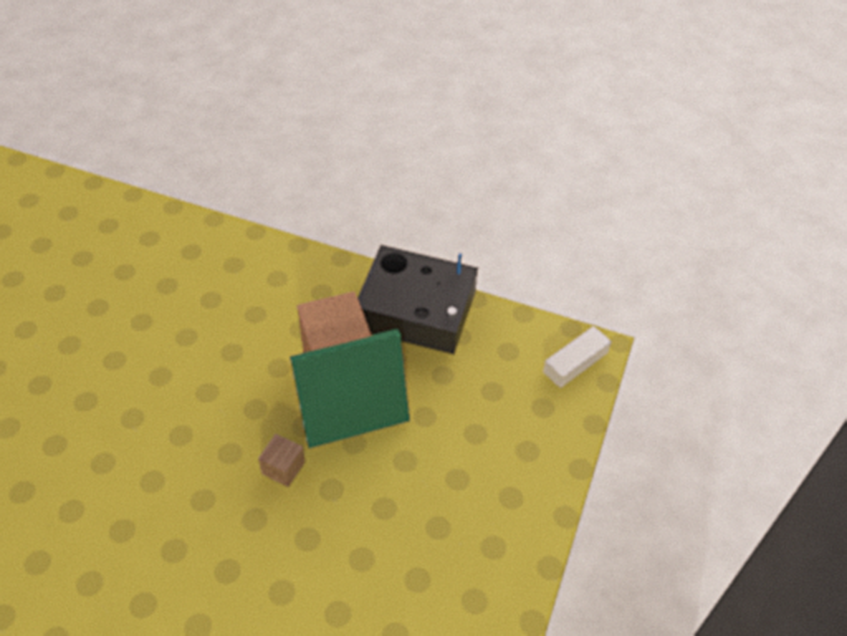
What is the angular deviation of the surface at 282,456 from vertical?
89°.

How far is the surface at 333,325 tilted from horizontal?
0°.

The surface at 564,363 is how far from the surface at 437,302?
14.9 cm.

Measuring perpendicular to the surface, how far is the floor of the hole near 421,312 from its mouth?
0.6 cm.

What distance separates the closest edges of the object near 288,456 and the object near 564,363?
26.9 cm.

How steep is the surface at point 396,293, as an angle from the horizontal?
0°.

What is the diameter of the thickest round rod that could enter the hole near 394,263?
3.1 cm.

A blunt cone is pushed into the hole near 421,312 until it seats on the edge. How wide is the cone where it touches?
1.6 cm.

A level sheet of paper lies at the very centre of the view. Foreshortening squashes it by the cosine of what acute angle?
38°.

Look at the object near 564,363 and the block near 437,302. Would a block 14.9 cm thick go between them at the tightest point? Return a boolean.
False

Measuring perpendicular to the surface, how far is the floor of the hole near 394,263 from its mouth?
3.1 cm.

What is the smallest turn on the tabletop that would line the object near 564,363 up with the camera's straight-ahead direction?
49°.

